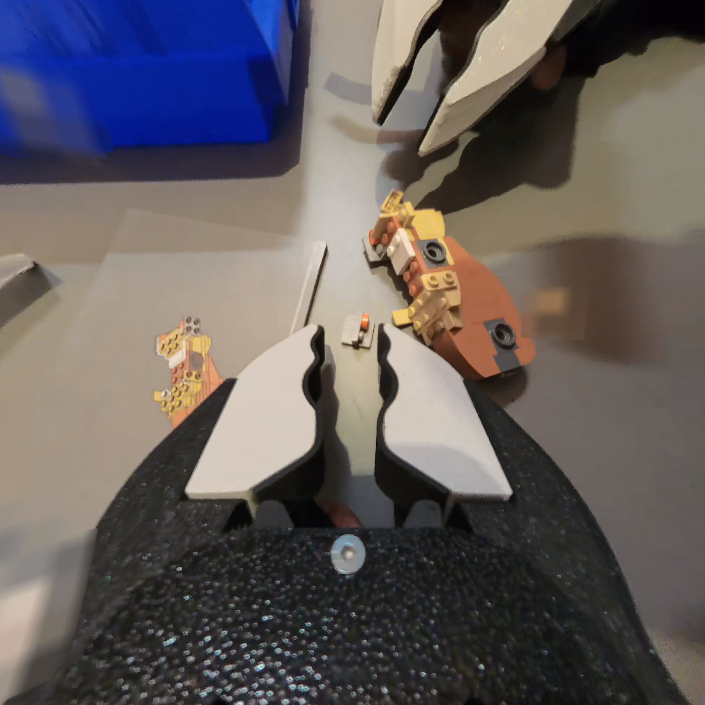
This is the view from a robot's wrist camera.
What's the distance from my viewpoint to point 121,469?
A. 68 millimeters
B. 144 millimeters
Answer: B
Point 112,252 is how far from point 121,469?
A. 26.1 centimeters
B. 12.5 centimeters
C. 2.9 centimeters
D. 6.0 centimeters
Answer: B
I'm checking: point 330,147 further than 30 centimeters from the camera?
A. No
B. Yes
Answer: A
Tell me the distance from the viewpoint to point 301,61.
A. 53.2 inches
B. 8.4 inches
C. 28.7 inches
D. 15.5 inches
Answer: B
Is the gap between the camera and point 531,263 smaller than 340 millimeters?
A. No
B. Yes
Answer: B
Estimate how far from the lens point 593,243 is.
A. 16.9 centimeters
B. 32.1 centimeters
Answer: A
